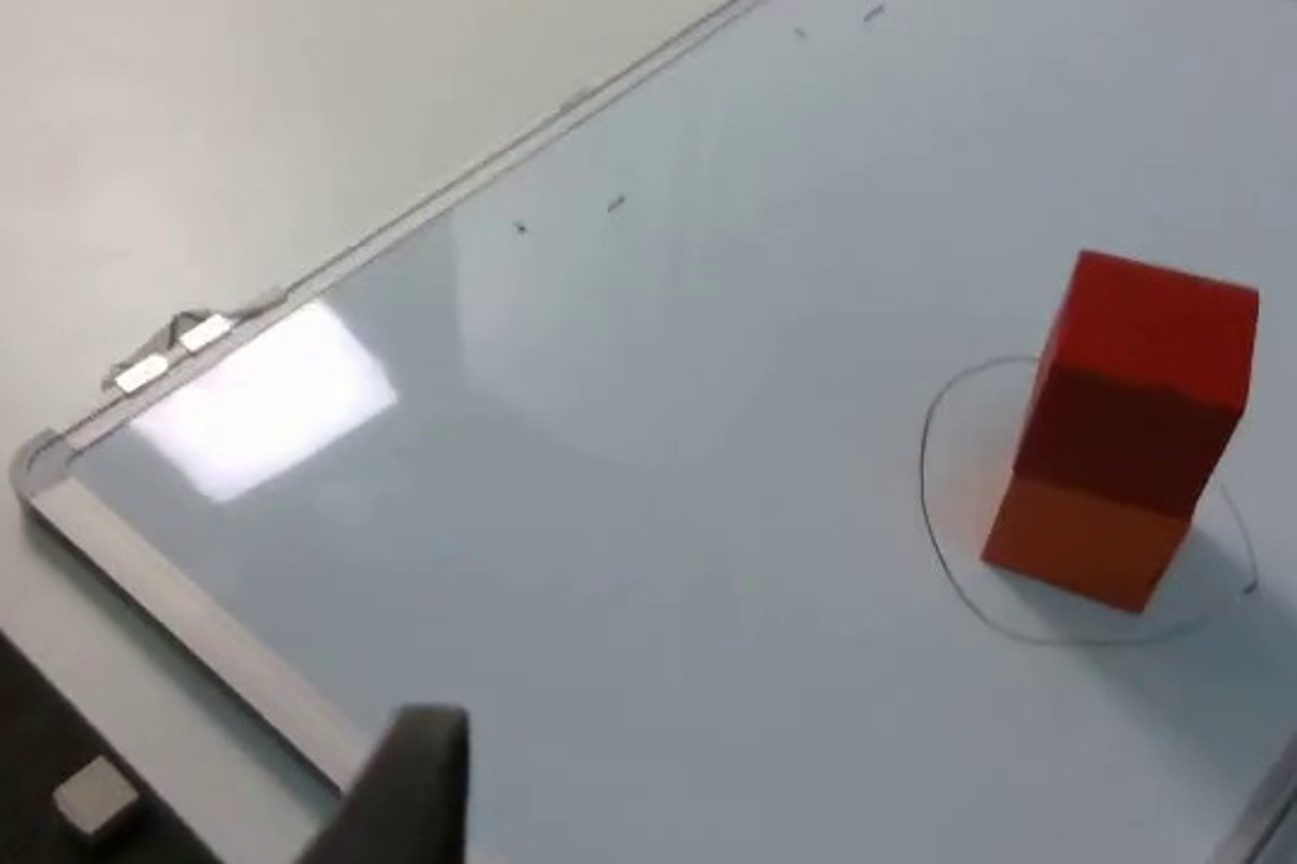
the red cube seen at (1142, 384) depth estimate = 388 mm.
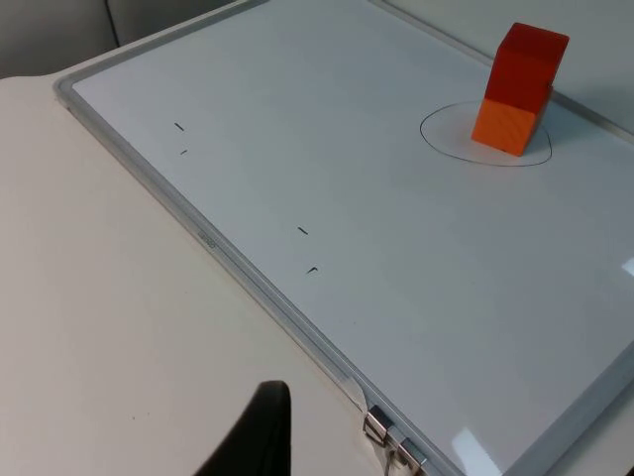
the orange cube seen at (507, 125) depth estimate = 557 mm.
